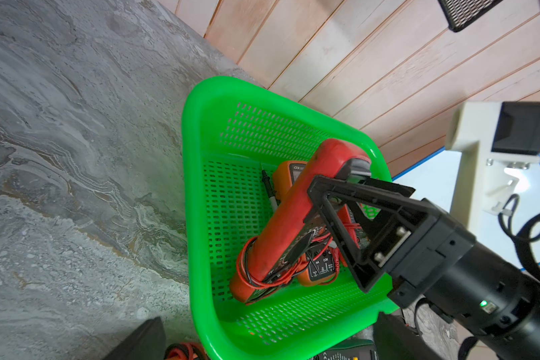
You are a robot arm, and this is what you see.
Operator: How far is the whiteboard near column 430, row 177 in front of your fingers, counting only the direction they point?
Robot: ~12.2 inches
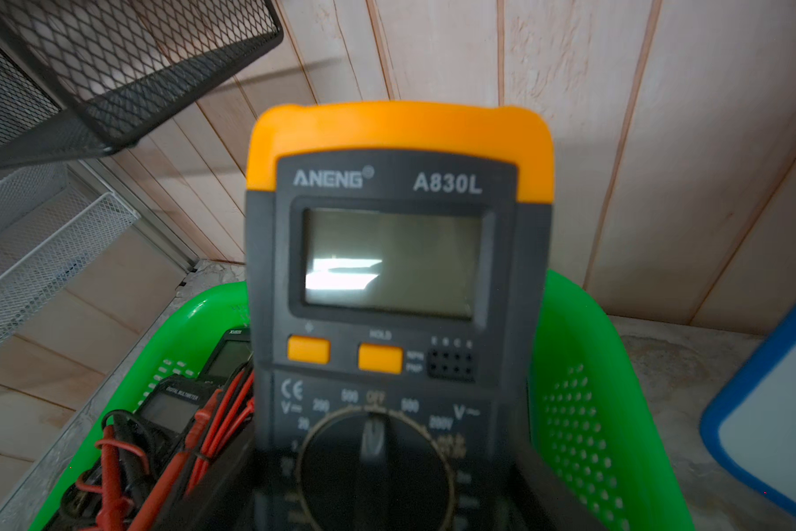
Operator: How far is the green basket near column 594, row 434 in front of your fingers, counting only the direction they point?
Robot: ~1.6 inches
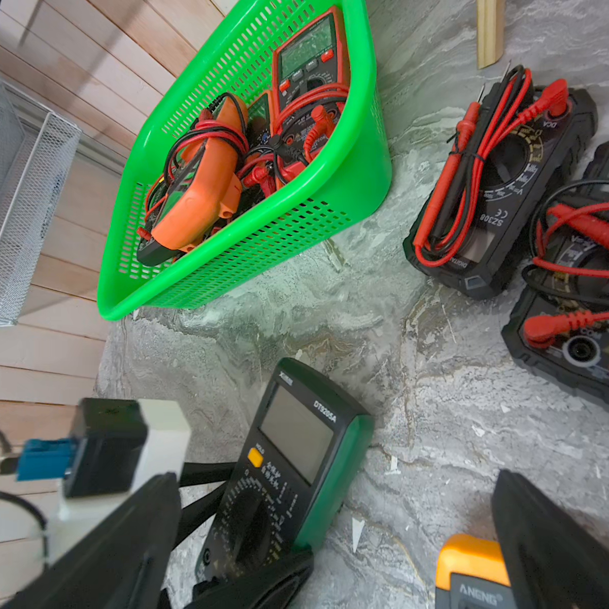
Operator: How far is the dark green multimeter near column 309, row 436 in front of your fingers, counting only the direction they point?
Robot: ~3.7 inches
